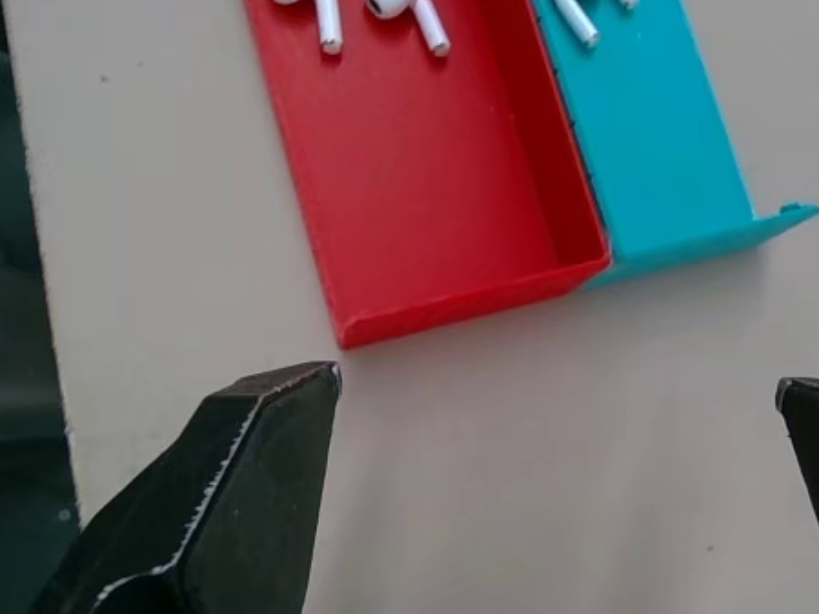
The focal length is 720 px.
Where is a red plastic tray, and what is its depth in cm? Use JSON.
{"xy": [444, 192], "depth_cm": 21.0}
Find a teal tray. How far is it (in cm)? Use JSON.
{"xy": [639, 95], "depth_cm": 23.3}
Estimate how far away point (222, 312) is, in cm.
18.9
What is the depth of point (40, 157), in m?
0.183
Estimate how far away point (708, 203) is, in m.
0.231
